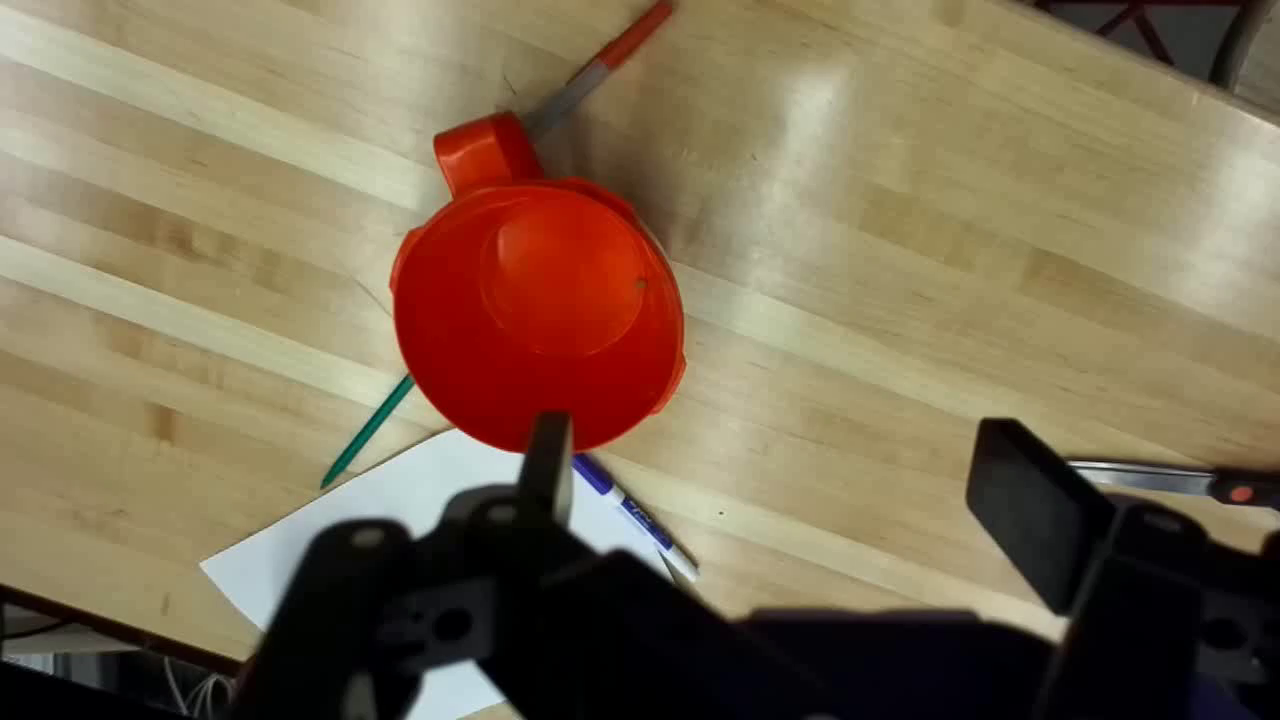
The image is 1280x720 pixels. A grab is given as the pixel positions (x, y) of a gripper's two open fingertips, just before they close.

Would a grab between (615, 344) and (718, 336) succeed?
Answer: Yes

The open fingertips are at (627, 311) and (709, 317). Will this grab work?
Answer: Yes

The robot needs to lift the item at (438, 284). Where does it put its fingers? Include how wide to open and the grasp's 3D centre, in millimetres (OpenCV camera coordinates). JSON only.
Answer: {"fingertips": [[445, 143], [502, 251]], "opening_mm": 54, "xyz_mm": [-78, -76, 341]}

